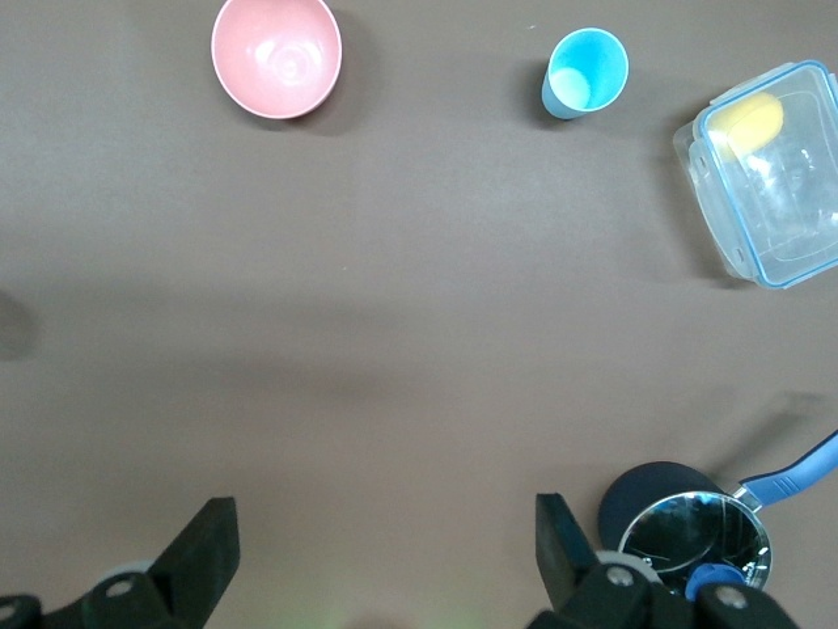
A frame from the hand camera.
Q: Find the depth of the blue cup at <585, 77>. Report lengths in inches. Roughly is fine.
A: 22 in
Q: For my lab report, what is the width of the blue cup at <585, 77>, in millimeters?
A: 83 mm
